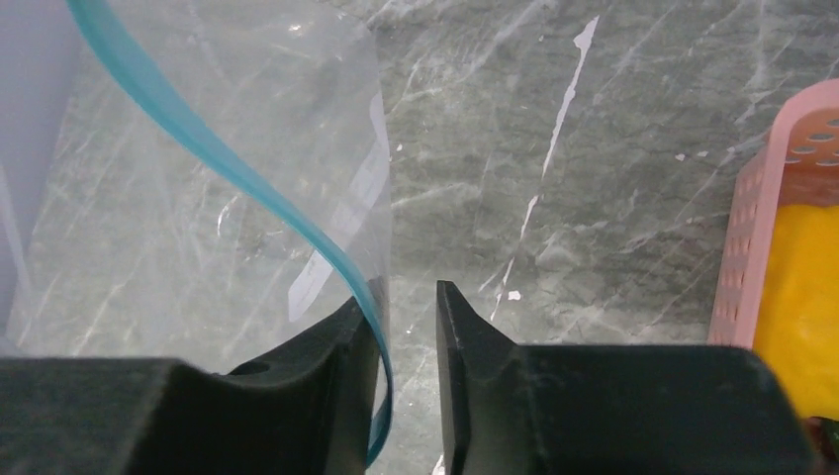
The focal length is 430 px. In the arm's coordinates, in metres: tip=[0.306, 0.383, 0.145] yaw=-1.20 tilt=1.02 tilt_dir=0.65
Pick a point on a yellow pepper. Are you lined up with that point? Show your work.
Yellow pepper: pixel (796, 335)
Going straight down, the gripper lands at: (505, 283)
Error right in the image ≈ 0.126 m
Error up in the image ≈ -0.017 m
Image right, in the arm's axes = (cos(yaw), sin(yaw)) = (cos(-1.20), sin(-1.20)) = (0.362, -0.932)
Image up, in the arm's axes = (-sin(yaw), cos(yaw)) = (0.932, 0.362)
Move = error right × image right + error up × image up = 0.126 × (0.362, -0.932) + (-0.017) × (0.932, 0.362) = (0.030, -0.124) m
Target = tip + move = (0.306, 0.383) + (0.030, -0.124) = (0.336, 0.259) m
Distance to move = √(0.030² + (-0.124)²) = 0.128 m
Lined up (within 0.02 m)? 0.128 ≥ 0.02, so no
